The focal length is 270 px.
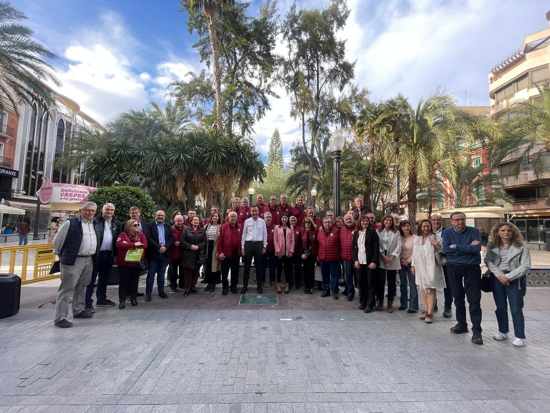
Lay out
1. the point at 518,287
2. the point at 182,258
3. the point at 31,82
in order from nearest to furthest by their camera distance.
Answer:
the point at 518,287, the point at 182,258, the point at 31,82

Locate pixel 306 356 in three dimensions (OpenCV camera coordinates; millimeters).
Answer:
(394, 1882, 3389)

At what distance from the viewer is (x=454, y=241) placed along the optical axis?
4.21m

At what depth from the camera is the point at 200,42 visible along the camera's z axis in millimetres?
20516

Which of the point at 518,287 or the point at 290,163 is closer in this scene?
the point at 518,287

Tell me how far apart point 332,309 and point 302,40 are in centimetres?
2526

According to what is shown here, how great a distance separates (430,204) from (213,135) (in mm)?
17860

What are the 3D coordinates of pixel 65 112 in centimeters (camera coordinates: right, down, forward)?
(-2936, -1312, 3784)

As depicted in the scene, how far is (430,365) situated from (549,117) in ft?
54.8

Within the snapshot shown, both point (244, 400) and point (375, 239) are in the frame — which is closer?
point (244, 400)

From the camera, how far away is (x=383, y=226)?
18.4ft

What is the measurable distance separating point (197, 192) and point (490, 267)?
11976mm

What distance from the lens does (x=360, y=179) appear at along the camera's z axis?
2083 centimetres

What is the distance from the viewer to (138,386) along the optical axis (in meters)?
2.76

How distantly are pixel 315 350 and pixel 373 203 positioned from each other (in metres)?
17.5

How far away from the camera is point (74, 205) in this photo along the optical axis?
16.4m

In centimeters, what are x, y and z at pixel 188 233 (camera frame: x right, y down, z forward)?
(-195, 60, 609)

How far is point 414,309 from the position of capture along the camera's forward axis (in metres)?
5.11

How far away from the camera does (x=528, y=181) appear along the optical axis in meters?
23.2

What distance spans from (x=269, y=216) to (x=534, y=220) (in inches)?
1098

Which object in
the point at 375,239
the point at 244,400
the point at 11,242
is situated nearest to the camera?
the point at 244,400

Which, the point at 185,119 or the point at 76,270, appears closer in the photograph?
the point at 76,270

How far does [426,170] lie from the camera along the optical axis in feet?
41.9
